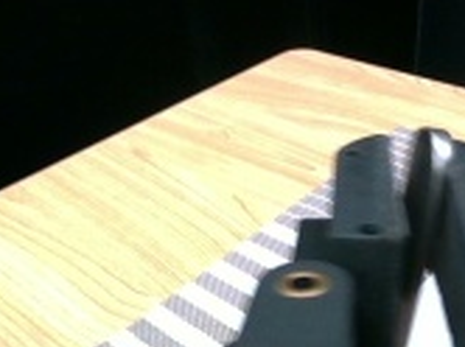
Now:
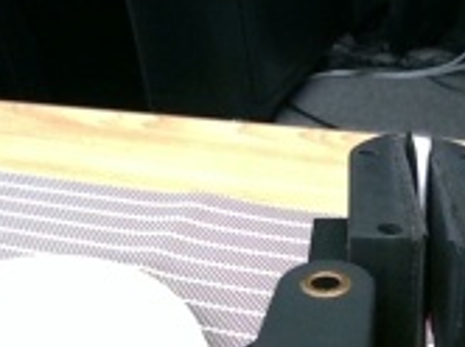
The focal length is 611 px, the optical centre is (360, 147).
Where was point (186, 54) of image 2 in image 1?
[457, 42]
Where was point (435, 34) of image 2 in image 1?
out of view
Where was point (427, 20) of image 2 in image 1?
out of view
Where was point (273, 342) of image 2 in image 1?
on the gripper
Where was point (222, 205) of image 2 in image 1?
out of view
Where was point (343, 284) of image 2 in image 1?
on the gripper
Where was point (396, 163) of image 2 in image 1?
on the gripper
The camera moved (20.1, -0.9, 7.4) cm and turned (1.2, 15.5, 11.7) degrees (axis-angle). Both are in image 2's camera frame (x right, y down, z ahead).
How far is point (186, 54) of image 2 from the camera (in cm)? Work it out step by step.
Same point in image 1: (457, 42)
Lens distortion: small
With the camera's turn undone = (457, 42) rotated by (-1.2, -15.5, -11.7) degrees = (270, 55)
Disparity in x = 270 - 186 = 84 px
Pixels from centre = 270 - 360 = -90 px
Depth = (focal length * move right - pixels from centre * move ahead) / disparity = (611 * 20.1 - (-90) * 7.4) / 84 = (12281.1 - (-666)) / 84 = 12947.1 / 84 = 154.1 cm
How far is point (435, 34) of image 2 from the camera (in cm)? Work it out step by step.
Same point in image 1: out of view, so can't triangulate
Depth by eye ~ 199.7 cm
